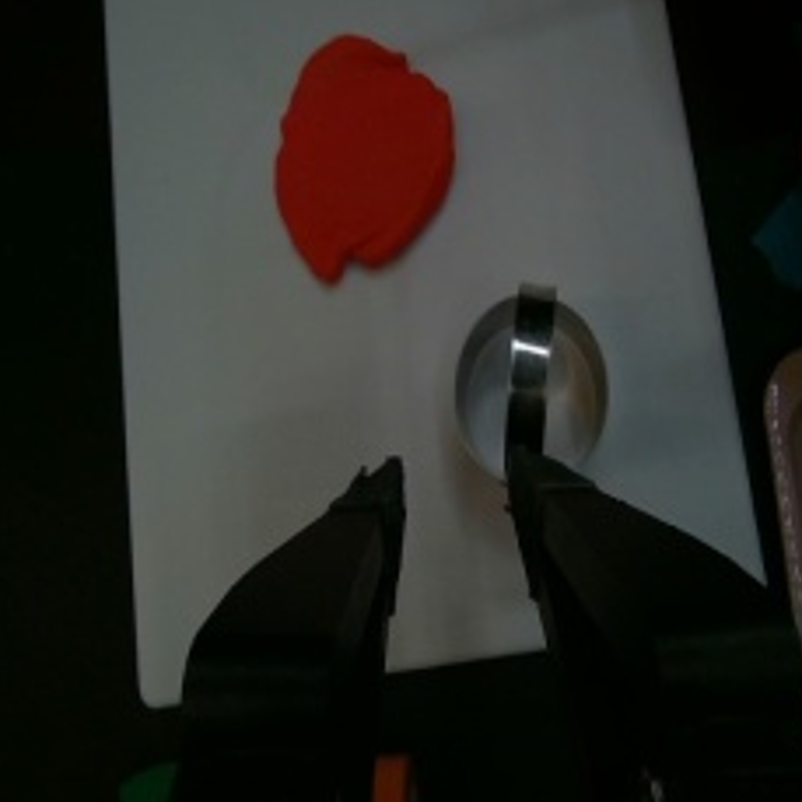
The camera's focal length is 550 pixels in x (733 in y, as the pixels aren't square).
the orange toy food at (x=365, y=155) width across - 7.6 cm
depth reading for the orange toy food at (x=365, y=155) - 23.8 cm
